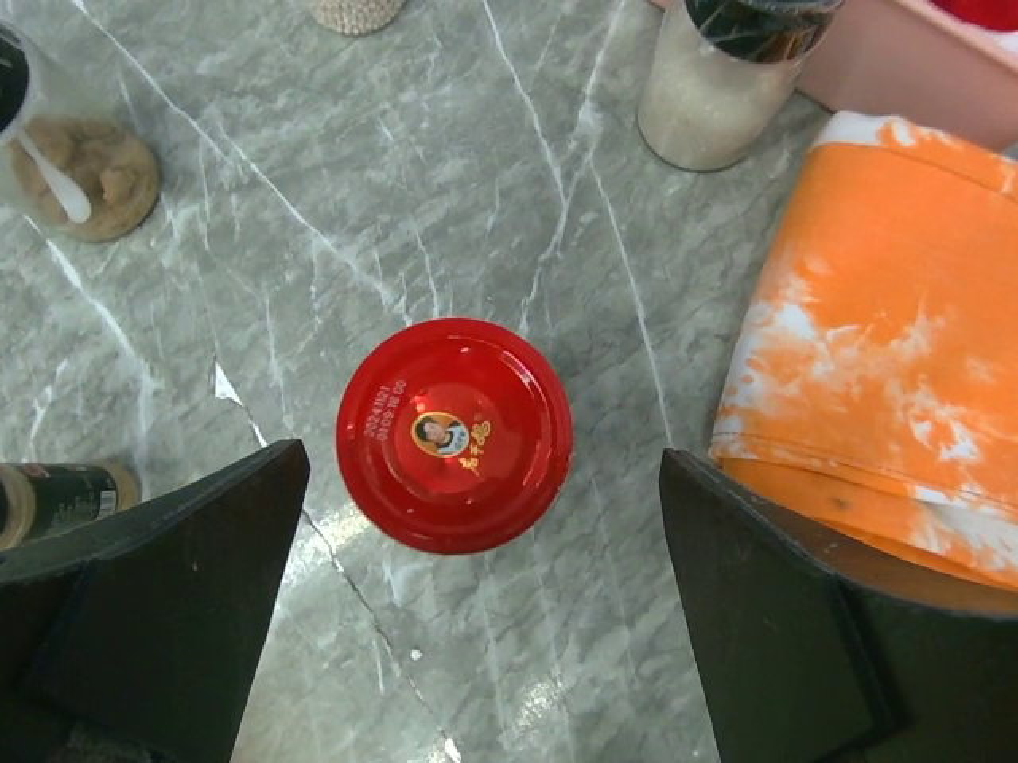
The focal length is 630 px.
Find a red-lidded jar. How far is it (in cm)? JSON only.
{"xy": [454, 428], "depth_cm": 17.0}
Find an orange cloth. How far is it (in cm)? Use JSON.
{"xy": [867, 414], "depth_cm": 26.6}
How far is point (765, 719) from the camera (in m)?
0.089
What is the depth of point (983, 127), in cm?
26.9
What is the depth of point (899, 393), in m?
0.268
